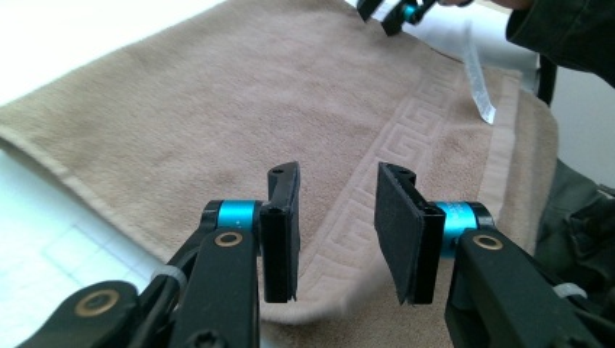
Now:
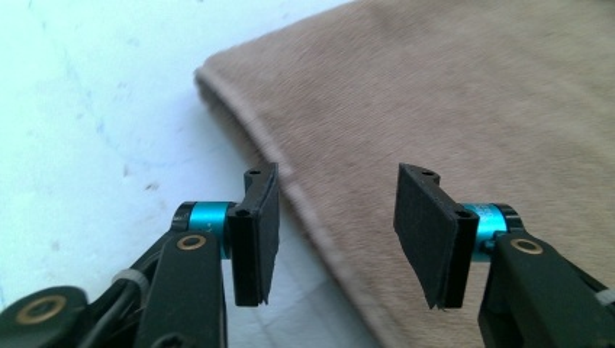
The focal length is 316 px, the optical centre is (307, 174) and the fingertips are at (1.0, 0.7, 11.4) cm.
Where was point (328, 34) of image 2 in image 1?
[93, 76]
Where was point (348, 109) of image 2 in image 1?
[118, 122]
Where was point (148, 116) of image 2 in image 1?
out of view
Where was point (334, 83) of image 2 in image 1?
[104, 107]
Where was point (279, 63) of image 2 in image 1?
[48, 103]
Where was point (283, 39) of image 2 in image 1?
[52, 87]
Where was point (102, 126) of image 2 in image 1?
out of view
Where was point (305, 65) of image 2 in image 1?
[73, 100]
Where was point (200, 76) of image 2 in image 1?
out of view
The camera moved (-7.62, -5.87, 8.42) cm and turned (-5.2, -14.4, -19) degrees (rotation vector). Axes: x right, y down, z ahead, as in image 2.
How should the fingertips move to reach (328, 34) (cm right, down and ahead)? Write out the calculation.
In image 1: (93, 76)
Lens distortion: small
Corrected for the turn = (93, 76) rotated by (5.2, 14.4, 19) degrees = (230, 9)
Shift in x = 230 − 328 = -98 px
Pixels from centre = 230 − 307 = -77 px
Depth = (focal length × move right − pixels from centre × move ahead) ÷ shift = (316 × (-7.62) − (-77) × 8.42) ÷ (-98) = (-2407.92 − (-648.34)) ÷ (-98) = -1759.58 ÷ (-98) = 18.0 cm
Right of the camera = (x − centre x) × depth ÷ focal length = (328 − 307) × 18.0 ÷ 316 = 1.2 cm
Down from the camera = (y − centre y) × depth ÷ focal length = (34 − 174) × 18.0 ÷ 316 = -8.0 cm
From the fingertips = (right, down, depth) − fingertips = (1.2, -8.0, 18.0) − (1.0, 0.7, 11.4) = (0.2, -8.7, 6.6) cm
Is that point where the fingertips would close? no
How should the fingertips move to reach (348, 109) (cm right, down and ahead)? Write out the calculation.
In image 1: (118, 122)
Lens distortion: small
Corrected for the turn = (118, 122) rotated by (5.2, 14.4, 19) degrees = (238, 57)
Shift in x = 238 − 348 = -110 px
Pixels from centre = 238 − 307 = -69 px
Depth = (focal length × move right − pixels from centre × move ahead) ÷ shift = (316 × (-7.62) − (-69) × 8.42) ÷ (-110) = (-2407.92 − (-580.98)) ÷ (-110) = -1826.94 ÷ (-110) = 16.6 cm
Right of the camera = (x − centre x) × depth ÷ focal length = (348 − 307) × 16.6 ÷ 316 = 2.2 cm
Down from the camera = (y − centre y) × depth ÷ focal length = (109 − 174) × 16.6 ÷ 316 = -3.4 cm
From the fingertips = (right, down, depth) − fingertips = (2.2, -3.4, 16.6) − (1.0, 0.7, 11.4) = (1.2, -4.1, 5.2) cm
Is that point where the fingertips would close? no
